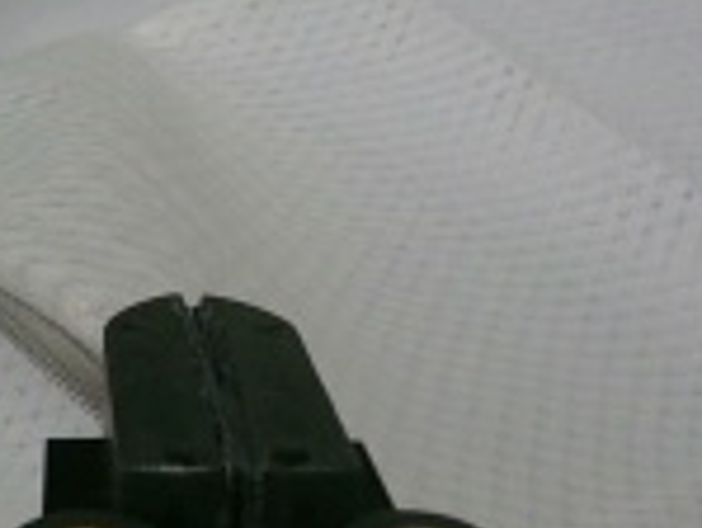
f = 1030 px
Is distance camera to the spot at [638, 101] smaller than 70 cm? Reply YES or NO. YES
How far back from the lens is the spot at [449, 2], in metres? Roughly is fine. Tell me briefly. Along the camera's viewing axis, the spot at [449, 2] is 0.32 m out.
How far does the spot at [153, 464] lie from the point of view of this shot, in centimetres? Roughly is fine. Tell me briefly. The spot at [153, 464] is at a depth of 8 cm.
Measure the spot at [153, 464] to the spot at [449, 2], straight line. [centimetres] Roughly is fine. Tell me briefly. The Euclidean distance from the spot at [153, 464] to the spot at [449, 2] measures 26 cm.
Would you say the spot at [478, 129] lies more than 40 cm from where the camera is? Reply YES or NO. NO
